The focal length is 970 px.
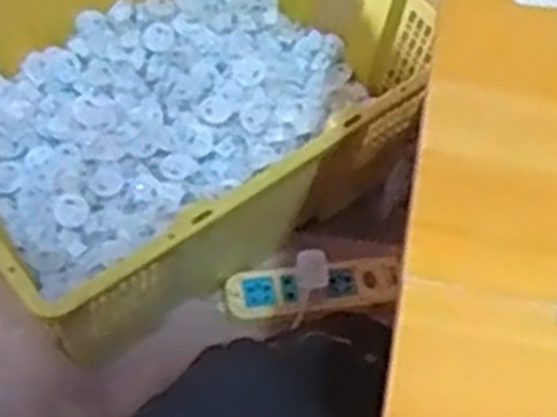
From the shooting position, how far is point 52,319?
75.8 cm

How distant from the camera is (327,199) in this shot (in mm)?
1099

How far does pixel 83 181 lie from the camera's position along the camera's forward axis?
0.927 metres

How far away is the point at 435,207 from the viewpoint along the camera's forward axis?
1.714 feet

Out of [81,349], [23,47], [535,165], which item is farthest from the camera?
[23,47]

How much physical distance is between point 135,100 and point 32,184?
146 millimetres

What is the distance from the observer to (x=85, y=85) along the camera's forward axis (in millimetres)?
993

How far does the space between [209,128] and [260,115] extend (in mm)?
58

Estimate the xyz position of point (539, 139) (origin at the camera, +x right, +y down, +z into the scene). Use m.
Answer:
(0.148, -0.039, 0.555)

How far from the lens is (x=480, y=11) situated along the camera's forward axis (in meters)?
0.593

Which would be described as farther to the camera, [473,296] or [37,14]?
[37,14]

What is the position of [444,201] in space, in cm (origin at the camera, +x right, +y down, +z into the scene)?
(9.0, -0.4, 52.4)

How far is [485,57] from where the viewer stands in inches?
22.76

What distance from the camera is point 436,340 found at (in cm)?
48.4

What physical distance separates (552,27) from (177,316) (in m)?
0.526

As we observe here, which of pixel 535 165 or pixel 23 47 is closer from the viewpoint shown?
pixel 535 165

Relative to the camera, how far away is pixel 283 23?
1.074 meters

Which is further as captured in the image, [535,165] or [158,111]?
[158,111]

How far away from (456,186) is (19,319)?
0.473 m

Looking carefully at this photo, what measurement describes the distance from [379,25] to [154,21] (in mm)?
243

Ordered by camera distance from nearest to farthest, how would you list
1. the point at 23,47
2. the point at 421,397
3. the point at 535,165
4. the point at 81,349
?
the point at 421,397, the point at 535,165, the point at 81,349, the point at 23,47

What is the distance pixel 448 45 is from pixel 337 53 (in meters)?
0.491

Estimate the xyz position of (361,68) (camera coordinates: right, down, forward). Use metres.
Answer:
(0.089, -0.149, 1.043)
